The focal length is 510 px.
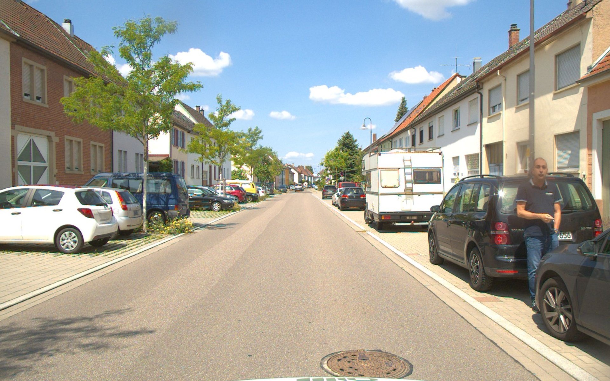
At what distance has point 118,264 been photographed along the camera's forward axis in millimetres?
10682

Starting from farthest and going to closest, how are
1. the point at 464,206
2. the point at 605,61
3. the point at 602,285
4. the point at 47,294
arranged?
the point at 605,61 > the point at 464,206 > the point at 47,294 > the point at 602,285

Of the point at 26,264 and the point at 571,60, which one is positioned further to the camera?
the point at 571,60

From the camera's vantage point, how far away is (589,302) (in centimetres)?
472

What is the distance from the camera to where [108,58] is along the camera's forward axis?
16.2 m

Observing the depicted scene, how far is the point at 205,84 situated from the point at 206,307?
1335 cm

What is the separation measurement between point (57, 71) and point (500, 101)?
2160 centimetres

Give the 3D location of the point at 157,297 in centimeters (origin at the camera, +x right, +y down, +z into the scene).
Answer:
(-214, 148, 720)

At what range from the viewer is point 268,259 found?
10861 millimetres

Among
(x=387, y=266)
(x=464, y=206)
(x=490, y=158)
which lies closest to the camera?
(x=464, y=206)

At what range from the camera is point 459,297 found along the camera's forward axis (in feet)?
24.0

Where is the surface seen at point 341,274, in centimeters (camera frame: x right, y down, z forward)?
(55, 147, 901)

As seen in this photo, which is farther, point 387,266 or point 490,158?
point 490,158

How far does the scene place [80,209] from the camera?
1179 cm

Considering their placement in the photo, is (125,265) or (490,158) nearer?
(125,265)

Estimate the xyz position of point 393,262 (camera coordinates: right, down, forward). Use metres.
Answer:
(1.72, 1.47, 10.57)

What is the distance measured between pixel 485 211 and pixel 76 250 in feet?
29.7

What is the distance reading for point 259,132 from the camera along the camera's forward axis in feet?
177

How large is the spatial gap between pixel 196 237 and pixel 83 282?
24.3 feet

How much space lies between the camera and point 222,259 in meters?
11.0

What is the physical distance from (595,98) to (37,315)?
16680 millimetres

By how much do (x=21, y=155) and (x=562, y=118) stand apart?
2191 cm

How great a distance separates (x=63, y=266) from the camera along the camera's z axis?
10.0 metres
